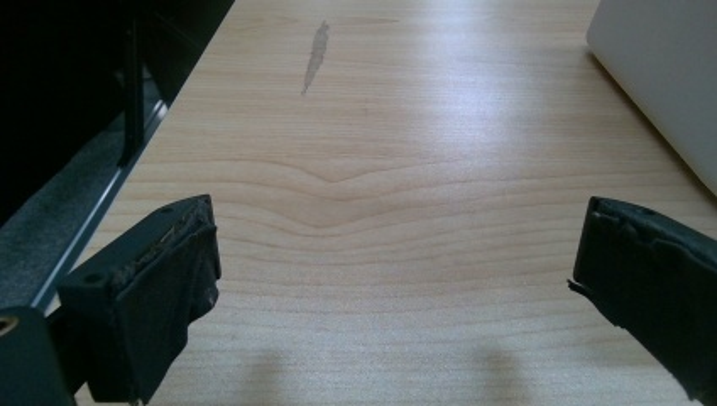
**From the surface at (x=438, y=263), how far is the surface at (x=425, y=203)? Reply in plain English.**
Estimated: 0.029 m.

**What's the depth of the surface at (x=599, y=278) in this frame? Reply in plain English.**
0.084 m from the camera.

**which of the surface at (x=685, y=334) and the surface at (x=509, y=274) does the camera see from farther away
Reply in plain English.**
I think the surface at (x=509, y=274).

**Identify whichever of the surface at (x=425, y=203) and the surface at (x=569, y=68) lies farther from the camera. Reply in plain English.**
The surface at (x=569, y=68) is further away.

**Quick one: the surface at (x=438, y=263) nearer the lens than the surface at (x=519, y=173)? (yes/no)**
Yes.

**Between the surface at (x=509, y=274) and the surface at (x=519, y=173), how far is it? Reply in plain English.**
It's about 0.055 m.

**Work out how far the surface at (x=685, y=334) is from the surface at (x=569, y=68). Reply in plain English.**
I get 0.206 m.

